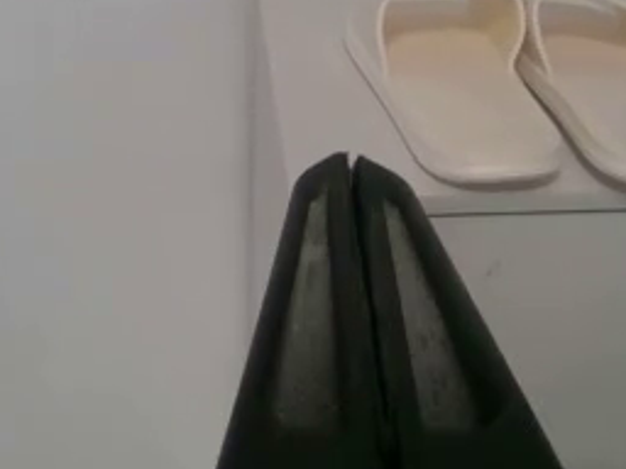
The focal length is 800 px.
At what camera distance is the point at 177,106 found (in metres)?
0.512

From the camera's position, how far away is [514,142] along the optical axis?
29.5 centimetres

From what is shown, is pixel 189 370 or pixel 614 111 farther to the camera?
pixel 189 370

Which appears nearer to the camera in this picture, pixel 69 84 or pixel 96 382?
pixel 69 84

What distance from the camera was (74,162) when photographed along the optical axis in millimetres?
525

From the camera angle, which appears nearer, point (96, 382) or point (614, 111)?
point (614, 111)

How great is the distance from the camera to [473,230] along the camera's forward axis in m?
0.298

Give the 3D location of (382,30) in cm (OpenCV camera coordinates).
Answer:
(2.9, -8.8, 34.2)

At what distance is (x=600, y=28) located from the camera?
367 mm

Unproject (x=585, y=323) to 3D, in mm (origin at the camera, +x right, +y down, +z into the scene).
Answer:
(114, 37, 340)

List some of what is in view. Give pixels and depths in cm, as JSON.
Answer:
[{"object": "cabinet", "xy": [558, 309], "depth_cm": 33.2}, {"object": "white slippers", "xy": [534, 74], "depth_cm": 34.0}]

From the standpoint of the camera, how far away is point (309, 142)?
311 mm

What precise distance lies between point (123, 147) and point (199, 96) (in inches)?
2.46

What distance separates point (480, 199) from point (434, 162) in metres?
0.021

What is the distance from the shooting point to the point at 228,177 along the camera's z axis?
0.547m

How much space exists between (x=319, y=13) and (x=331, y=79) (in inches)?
3.07

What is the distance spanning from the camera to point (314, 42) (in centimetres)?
38.7

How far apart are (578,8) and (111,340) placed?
42.0 centimetres
